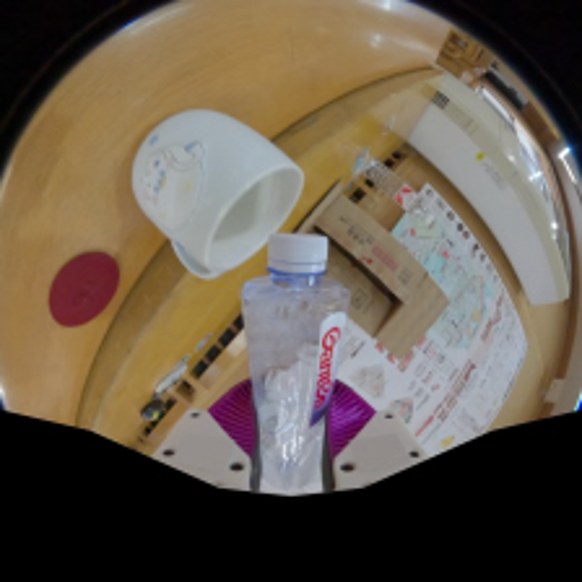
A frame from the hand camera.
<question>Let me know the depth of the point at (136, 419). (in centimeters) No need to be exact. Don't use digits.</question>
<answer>forty-two centimetres</answer>
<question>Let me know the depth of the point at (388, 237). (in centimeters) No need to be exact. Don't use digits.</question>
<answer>fifty centimetres</answer>
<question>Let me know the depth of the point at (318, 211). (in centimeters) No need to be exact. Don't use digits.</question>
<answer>forty-seven centimetres</answer>
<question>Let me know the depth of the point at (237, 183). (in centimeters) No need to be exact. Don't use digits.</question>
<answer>nine centimetres</answer>
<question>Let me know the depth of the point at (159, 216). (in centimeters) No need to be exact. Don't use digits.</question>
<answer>eleven centimetres</answer>
